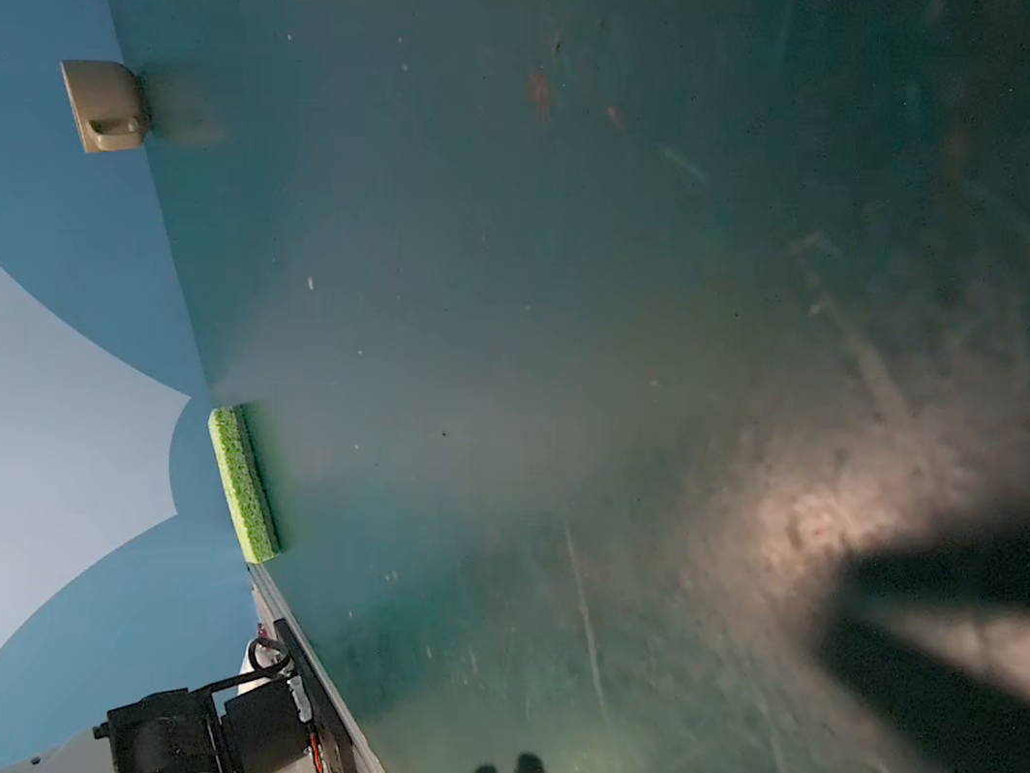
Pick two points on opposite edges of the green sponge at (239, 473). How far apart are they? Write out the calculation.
Physical span ≈ 11.5 cm
Edge pixels: (222, 409), (264, 561)
Apparent span = √((264 − 222)² + (561 − 409)²) = 158 px
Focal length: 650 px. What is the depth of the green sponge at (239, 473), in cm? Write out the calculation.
Depth = focal length × physical span ÷ apparent span = 650 × 11.5 ÷ 158 = 47.3 cm
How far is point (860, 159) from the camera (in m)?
0.07
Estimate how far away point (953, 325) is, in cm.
6.6
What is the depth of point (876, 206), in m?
0.07
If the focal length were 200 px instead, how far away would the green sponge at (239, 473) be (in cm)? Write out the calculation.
Depth = focal length × physical span ÷ apparent span = 200 × 11.5 ÷ 158 = 14.6 cm
